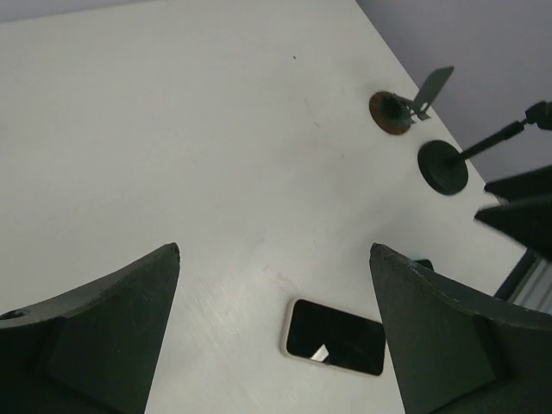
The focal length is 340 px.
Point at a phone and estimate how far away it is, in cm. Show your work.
Pixel: (326, 335)
Edge pixels: (328, 365), (342, 312)
Apparent span = √((342 - 328)² + (365 - 312)²) = 55 px
Real span ≈ 6.9 cm
Distance = focal length × real span / apparent span = 340 × 6.9 / 55 = 42.7 cm
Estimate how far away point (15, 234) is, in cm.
34.6
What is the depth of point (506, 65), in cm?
61.1
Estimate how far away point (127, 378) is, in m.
0.099
